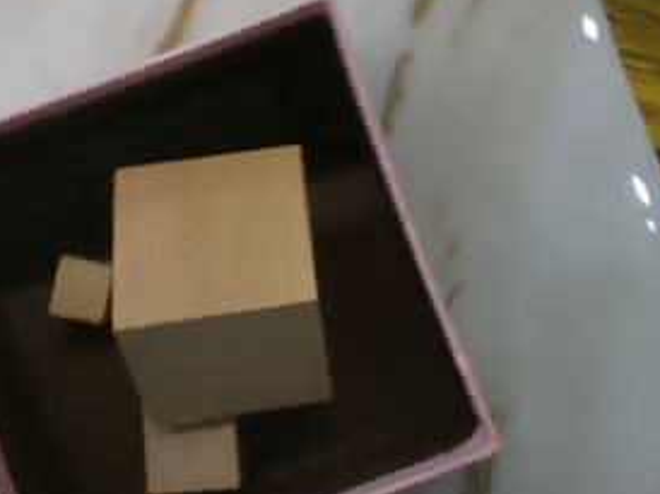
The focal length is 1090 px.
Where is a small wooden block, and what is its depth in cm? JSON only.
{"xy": [83, 278], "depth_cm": 36.8}
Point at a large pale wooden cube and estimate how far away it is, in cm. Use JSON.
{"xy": [217, 314], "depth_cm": 30.8}
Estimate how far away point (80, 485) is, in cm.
38.6
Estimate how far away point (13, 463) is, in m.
0.343
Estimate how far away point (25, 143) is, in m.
0.361
